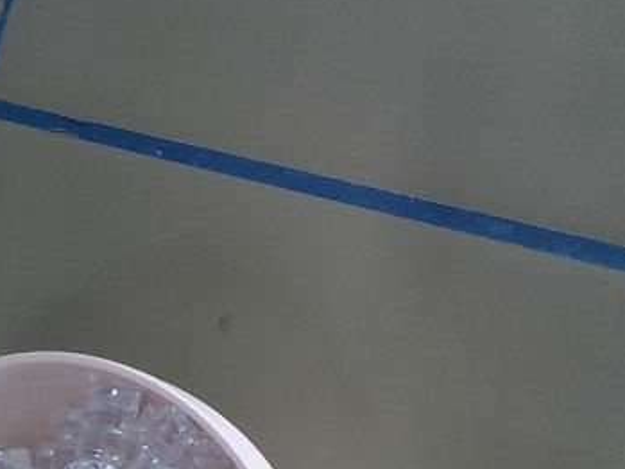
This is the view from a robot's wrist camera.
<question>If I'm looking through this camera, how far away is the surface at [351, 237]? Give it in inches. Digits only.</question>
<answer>15</answer>
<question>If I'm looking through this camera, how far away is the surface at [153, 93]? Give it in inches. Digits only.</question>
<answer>16</answer>
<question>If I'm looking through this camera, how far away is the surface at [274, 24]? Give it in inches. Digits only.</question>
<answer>16</answer>
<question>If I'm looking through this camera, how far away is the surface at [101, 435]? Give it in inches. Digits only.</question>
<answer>14</answer>
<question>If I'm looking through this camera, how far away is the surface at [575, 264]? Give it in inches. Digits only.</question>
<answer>14</answer>
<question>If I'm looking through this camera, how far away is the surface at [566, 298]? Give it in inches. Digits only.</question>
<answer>14</answer>
